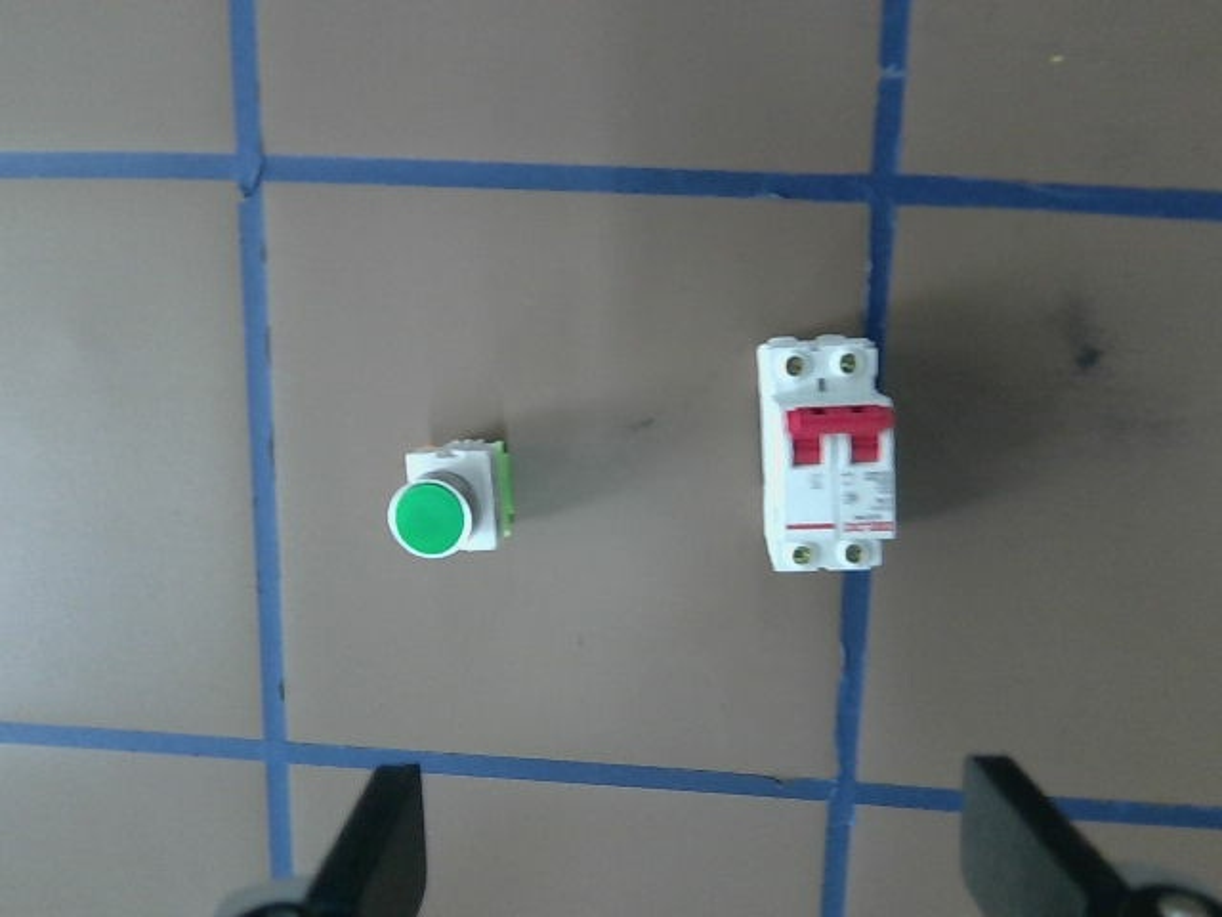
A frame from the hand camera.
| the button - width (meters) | 0.027 |
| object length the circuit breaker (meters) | 0.081 |
